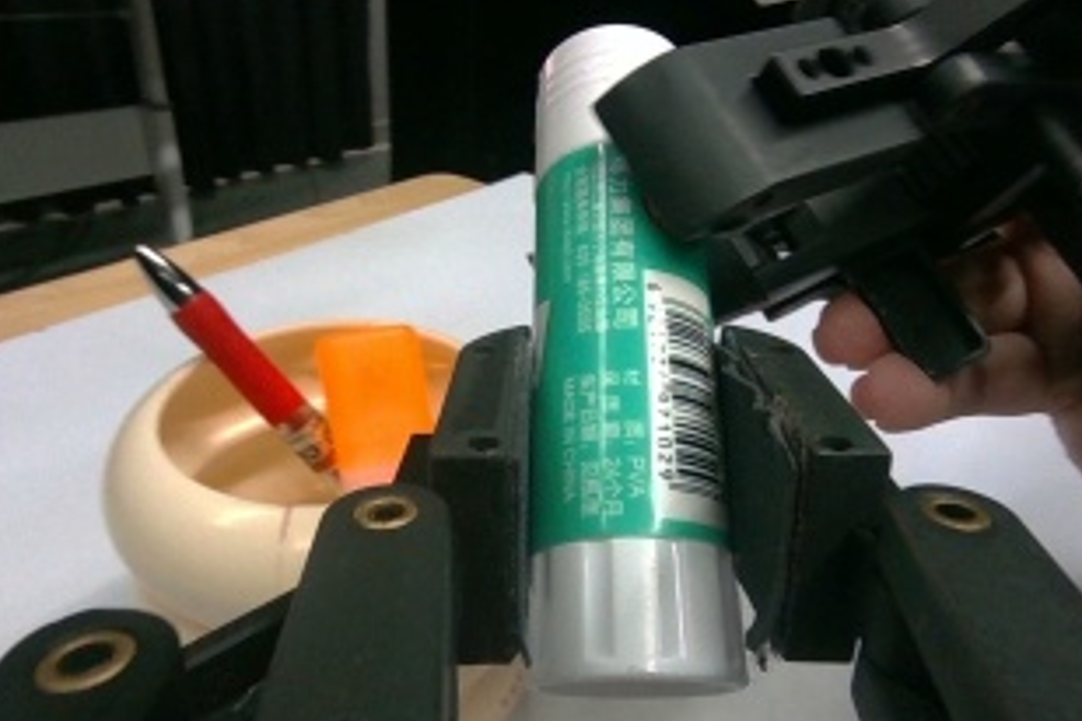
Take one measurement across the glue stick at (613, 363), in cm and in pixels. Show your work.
Real size ≈ 2.0 cm
Edge pixels: (537, 370), (712, 354)
Size in pixels = √((712 - 537)² + (370 - 354)²) = 176 px
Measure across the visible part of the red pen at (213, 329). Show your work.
Real size ≈ 7.1 cm
Edge pixels: (137, 247), (332, 458)
Size in pixels = √((332 - 137)² + (458 - 247)²) = 287 px
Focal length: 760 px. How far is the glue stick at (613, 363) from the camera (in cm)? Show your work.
Depth = focal length × real size / size in pixels = 760 × 2.0 / 176 = 8.6 cm
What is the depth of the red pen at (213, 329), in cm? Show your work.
Depth = focal length × real size / size in pixels = 760 × 7.1 / 287 = 18.8 cm
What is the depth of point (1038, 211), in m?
0.166
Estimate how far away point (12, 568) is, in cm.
25.6
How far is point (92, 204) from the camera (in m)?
2.047
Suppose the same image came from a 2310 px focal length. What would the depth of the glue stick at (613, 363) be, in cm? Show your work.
Depth = focal length × real size / size in pixels = 2310 × 2.0 / 176 = 26.2 cm
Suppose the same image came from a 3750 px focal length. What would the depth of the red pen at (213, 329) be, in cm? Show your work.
Depth = focal length × real size / size in pixels = 3750 × 7.1 / 287 = 92.8 cm
